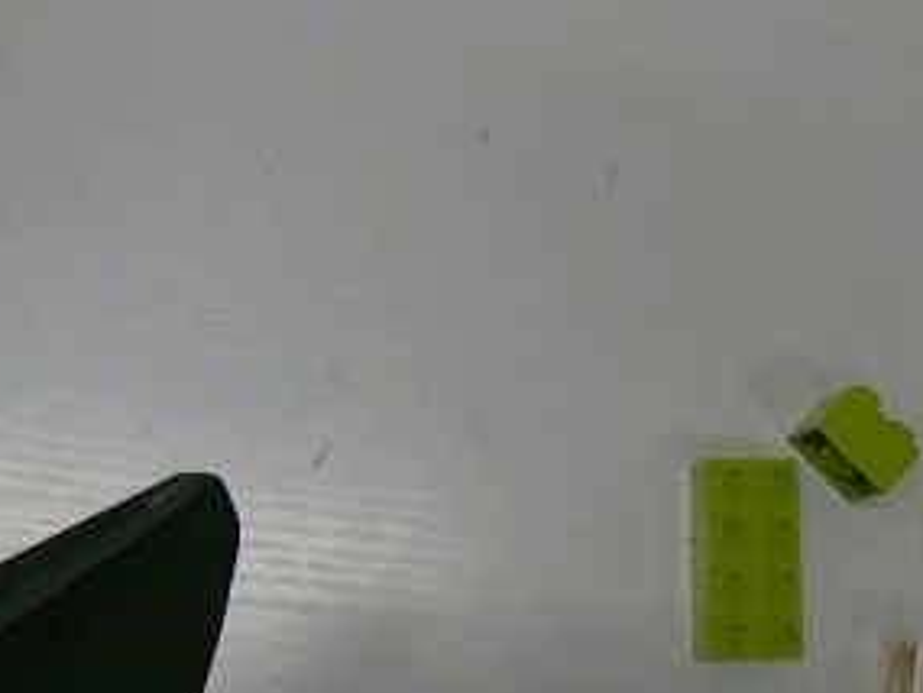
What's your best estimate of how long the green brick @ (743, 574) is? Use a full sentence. The overall length of the green brick @ (743, 574) works out to 6.3 centimetres.
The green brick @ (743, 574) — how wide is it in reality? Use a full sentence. The physical width of the green brick @ (743, 574) comes out to 3.3 centimetres.
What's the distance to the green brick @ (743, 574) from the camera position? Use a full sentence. By my estimate, the green brick @ (743, 574) is 39.6 centimetres from the camera.
